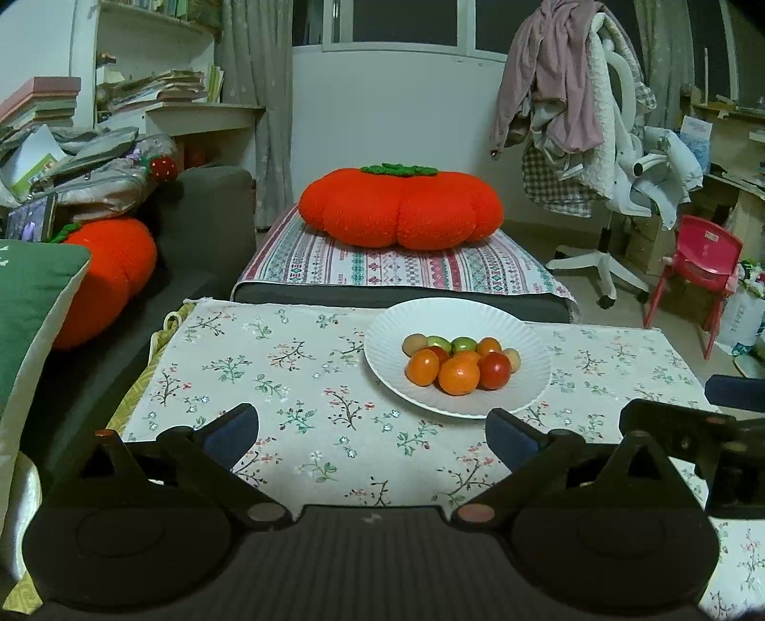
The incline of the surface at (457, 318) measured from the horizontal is 31 degrees.
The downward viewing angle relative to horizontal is 31 degrees.
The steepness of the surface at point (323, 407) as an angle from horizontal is 0 degrees.
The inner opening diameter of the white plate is 7.8 inches.
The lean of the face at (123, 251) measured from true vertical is 43 degrees.
